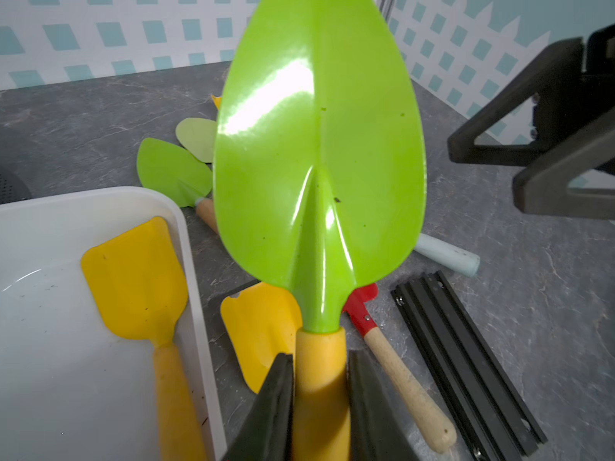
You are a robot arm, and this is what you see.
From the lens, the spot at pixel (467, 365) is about 230mm away.
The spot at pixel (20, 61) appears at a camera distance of 365mm.
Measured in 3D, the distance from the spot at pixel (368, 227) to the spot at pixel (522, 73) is 146mm.
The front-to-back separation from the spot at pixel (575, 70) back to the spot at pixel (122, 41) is 283mm.
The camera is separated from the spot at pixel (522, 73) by 139mm.
